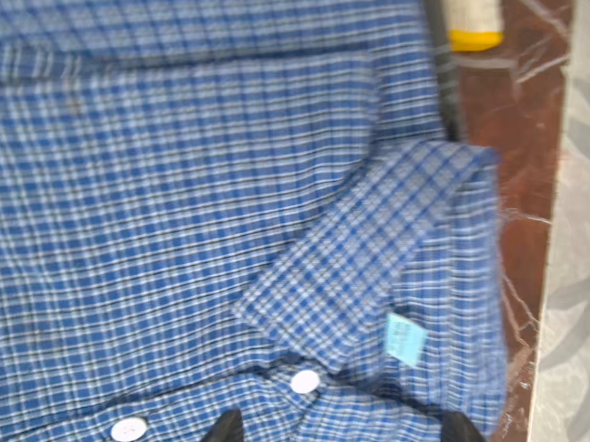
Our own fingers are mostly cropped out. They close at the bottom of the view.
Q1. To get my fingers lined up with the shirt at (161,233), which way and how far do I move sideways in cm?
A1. Just about 7.7 cm to the left.

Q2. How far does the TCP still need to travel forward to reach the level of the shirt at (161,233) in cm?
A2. About 6.6 cm.

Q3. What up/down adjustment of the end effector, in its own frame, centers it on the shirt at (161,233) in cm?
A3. Nudge it 1.9 cm up.

